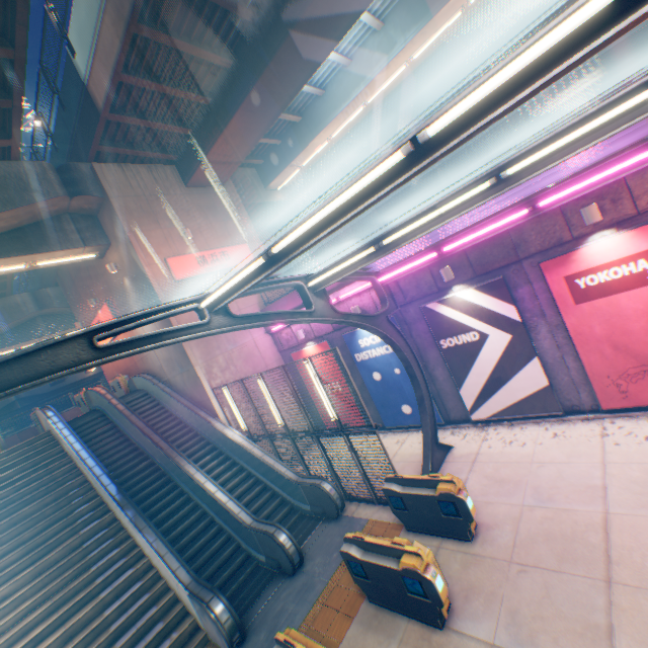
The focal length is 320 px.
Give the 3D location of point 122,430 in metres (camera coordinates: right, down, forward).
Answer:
(-8.70, 4.60, 13.96)

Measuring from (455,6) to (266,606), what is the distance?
65.6 ft

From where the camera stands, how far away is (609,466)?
7.26 meters

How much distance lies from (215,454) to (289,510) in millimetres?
3884

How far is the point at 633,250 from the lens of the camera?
732 centimetres

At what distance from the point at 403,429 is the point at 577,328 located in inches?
279

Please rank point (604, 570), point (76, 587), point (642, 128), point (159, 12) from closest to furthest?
point (604, 570) → point (642, 128) → point (76, 587) → point (159, 12)

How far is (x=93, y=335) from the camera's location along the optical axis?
189 inches

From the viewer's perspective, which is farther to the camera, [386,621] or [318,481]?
[318,481]

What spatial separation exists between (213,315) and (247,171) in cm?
1582

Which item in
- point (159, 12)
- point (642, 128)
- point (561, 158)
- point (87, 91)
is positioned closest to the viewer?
point (561, 158)

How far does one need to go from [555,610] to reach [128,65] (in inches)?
677

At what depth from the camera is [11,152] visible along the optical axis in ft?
37.0

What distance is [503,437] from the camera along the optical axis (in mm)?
9875

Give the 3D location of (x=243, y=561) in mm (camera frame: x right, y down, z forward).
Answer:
(-2358, 6956, 9492)

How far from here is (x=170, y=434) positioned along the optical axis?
13875mm

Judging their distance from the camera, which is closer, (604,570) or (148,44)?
(604,570)

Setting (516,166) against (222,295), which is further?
(222,295)

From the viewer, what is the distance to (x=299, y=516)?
35.2 feet

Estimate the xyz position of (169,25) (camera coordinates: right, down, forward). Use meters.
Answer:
(-4.67, -9.02, 9.80)

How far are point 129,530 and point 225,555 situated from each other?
2989mm

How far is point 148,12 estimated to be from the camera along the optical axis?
30.1ft

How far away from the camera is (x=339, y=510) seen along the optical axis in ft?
33.2
